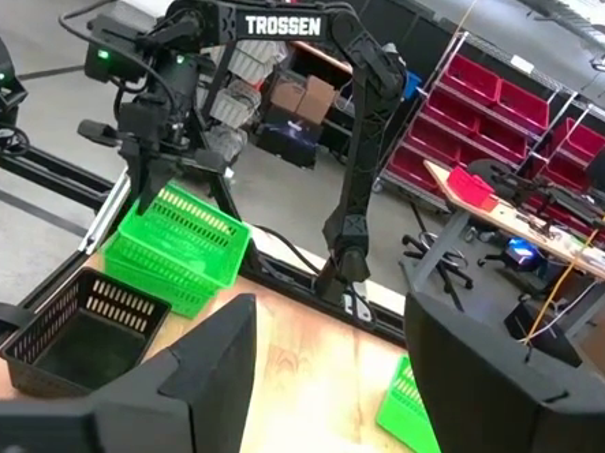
Estimate how far point 411,70 lies from point 552,238 in the physical scene. I need it in meters. Leave out the unit.

2.17

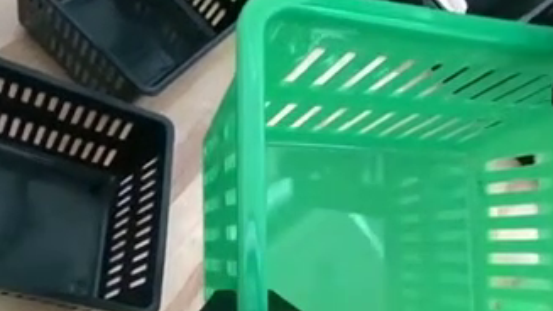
Estimate how far point 386,222 lies from point 14,115 in the physical scene. I need it in meters. Leave out the unit.

0.19

